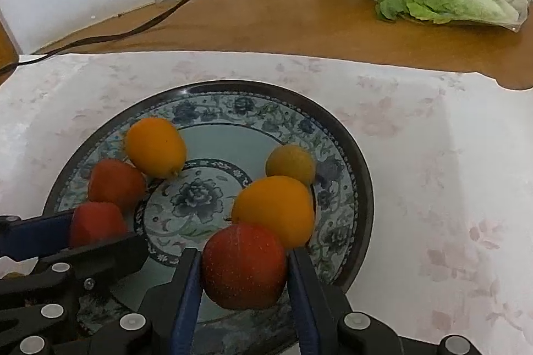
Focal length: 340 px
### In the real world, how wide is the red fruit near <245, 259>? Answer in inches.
1.1

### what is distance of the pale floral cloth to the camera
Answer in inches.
5.2

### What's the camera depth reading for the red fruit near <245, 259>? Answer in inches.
4.2

